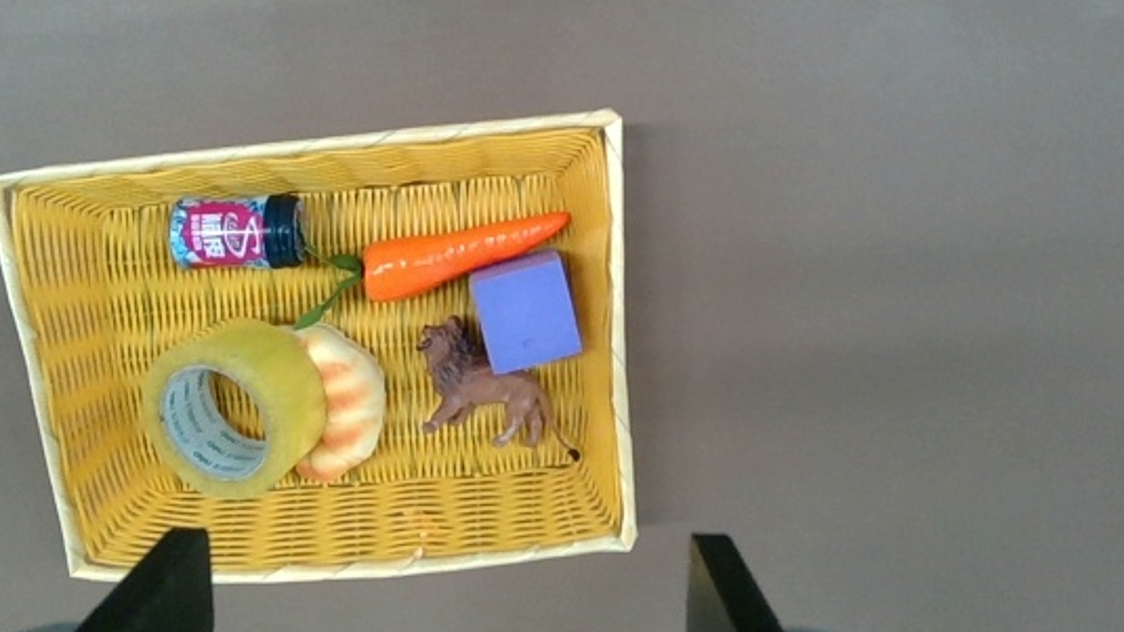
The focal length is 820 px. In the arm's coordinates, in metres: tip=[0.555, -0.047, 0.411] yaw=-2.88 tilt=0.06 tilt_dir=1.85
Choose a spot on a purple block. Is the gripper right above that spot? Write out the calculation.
Purple block: at (522, 297)
Spot straight below the gripper: (488, 250)
Error right in the picture ≈ 0.021 m
Error up in the picture ≈ -0.025 m
Picture right, in the arm's axes = (cos(yaw), sin(yaw)) = (cos(-2.88), sin(-2.88)) = (-0.966, -0.259)
Picture up, in the arm's axes = (-sin(yaw), cos(yaw)) = (0.259, -0.966)
Move = error right * picture right + error up * picture up = 0.021 * (-0.966, -0.259) + (-0.025) * (0.259, -0.966) = (-0.027, 0.019) m
Goal = tip + move = (0.555, -0.047) + (-0.027, 0.019) = (0.528, -0.028) m
Length of the move = sqrt((-0.027)^2 + 0.019^2) = 0.033 m
Lined up (within 0.02 m)? 0.033 >= 0.02, so no
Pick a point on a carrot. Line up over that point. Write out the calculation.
Carrot: at (406, 265)
Spot straight below the gripper: (488, 250)
Error right in the picture ≈ -0.053 m
Error up in the picture ≈ -0.009 m
Picture right, in the arm's axes = (cos(yaw), sin(yaw)) = (cos(-2.88), sin(-2.88)) = (-0.966, -0.259)
Picture up, in the arm's axes = (-sin(yaw), cos(yaw)) = (0.259, -0.966)
Move = error right * picture right + error up * picture up = -0.053 * (-0.966, -0.259) + (-0.009) * (0.259, -0.966) = (0.049, 0.022) m
Goal = tip + move = (0.555, -0.047) + (0.049, 0.022) = (0.604, -0.025) m
Length of the move = sqrt(0.049^2 + 0.022^2) = 0.054 m
Lined up already (within 0.02 m)? 0.054 >= 0.02, so no
